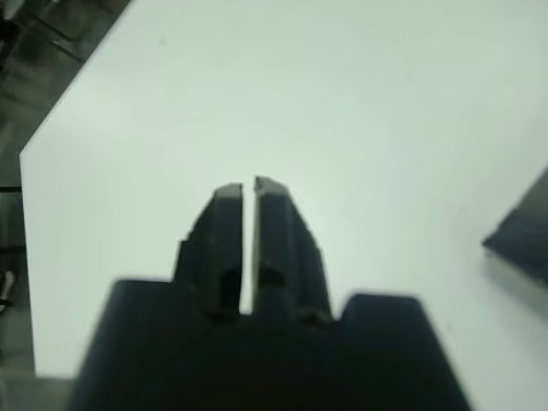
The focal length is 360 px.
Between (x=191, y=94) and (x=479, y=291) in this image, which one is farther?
(x=191, y=94)

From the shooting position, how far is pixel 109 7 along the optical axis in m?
1.990

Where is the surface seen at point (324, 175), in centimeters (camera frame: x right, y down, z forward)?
(3.0, -1.8, 21.9)

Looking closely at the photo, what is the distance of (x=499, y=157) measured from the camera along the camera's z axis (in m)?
0.173

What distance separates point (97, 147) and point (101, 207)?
0.077m

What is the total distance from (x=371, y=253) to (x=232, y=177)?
0.378 feet

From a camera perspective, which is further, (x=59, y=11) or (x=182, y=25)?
(x=59, y=11)

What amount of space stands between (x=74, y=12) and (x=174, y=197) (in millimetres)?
2620

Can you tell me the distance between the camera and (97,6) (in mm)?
2085

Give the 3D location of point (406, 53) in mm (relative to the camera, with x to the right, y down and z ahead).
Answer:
(73, -85, 211)

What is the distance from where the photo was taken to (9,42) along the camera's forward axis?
9.391ft

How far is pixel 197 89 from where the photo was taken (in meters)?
0.306

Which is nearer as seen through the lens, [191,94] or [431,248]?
[431,248]

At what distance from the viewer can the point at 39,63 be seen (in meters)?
2.463

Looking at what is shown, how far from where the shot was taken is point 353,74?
0.741 feet

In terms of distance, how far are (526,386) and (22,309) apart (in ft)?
7.426

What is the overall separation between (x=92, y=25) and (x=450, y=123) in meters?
2.432

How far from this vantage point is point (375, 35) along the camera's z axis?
0.224 metres

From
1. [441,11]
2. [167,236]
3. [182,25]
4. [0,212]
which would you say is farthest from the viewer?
[0,212]

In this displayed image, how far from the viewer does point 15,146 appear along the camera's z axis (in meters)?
2.393

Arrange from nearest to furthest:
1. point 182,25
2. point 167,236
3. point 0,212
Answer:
point 167,236, point 182,25, point 0,212

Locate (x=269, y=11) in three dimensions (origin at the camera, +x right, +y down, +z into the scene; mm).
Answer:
(-4, -148, 279)

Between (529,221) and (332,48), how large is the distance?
0.157m
